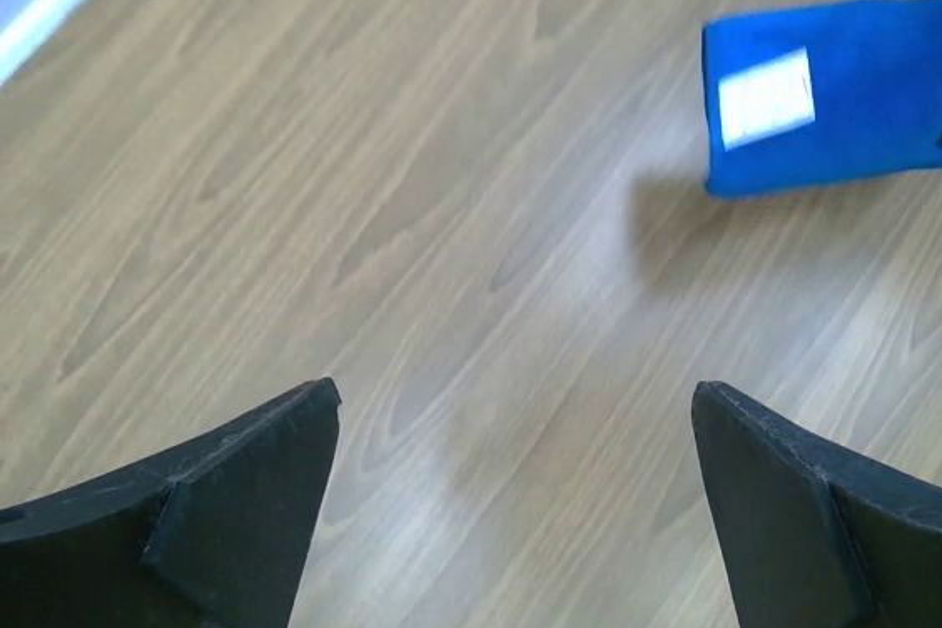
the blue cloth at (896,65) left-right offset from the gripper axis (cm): right by 14.6
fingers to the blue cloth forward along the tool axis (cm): 15.5
